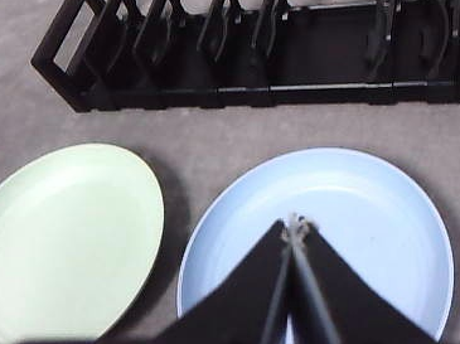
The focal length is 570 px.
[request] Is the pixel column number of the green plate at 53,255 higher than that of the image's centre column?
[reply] No
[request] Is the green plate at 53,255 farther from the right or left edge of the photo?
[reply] Right
